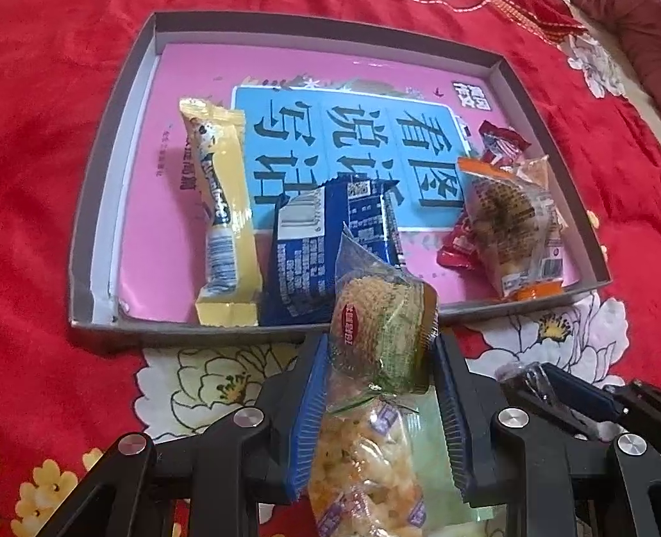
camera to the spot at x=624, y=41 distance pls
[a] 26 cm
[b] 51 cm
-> [b]
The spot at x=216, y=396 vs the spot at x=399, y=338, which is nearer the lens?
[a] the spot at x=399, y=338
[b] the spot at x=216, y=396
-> [a]
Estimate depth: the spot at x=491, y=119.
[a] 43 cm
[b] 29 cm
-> [b]
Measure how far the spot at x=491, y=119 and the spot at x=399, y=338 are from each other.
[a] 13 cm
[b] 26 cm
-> [b]
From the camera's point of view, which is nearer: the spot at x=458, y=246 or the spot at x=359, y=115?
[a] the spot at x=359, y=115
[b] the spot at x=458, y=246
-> [b]
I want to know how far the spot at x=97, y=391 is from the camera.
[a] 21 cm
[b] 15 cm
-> [b]
